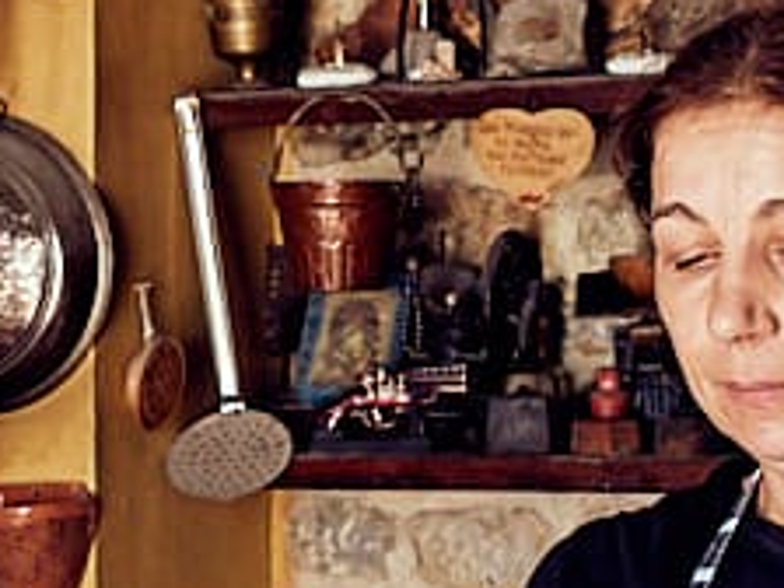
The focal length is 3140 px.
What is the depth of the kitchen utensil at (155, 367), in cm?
445.9
